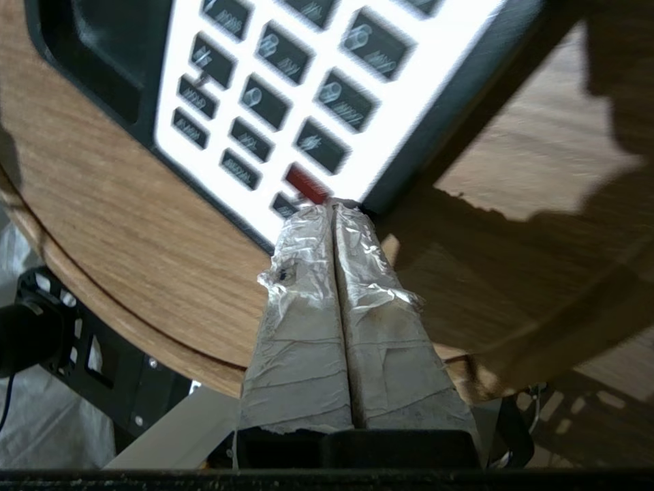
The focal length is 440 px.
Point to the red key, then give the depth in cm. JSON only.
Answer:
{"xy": [306, 185], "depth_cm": 12.3}

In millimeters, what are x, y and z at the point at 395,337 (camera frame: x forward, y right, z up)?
(86, 13, -18)

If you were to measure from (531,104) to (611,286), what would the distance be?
0.190 ft

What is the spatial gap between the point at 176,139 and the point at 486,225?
10.3cm

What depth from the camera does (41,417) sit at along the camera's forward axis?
0.803 meters

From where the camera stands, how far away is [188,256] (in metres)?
0.212

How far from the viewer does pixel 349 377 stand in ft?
0.266

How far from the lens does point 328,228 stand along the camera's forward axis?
0.370 feet

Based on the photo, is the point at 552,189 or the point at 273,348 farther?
the point at 552,189

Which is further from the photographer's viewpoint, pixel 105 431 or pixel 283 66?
pixel 105 431

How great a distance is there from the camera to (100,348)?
20.89 inches

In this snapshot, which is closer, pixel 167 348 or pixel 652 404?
pixel 167 348

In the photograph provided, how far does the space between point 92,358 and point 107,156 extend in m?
0.427

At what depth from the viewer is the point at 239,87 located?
117mm

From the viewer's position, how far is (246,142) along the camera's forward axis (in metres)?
0.125

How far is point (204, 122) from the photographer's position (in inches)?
5.12

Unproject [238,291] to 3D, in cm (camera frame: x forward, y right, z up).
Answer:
(20.5, -4.2, -2.2)
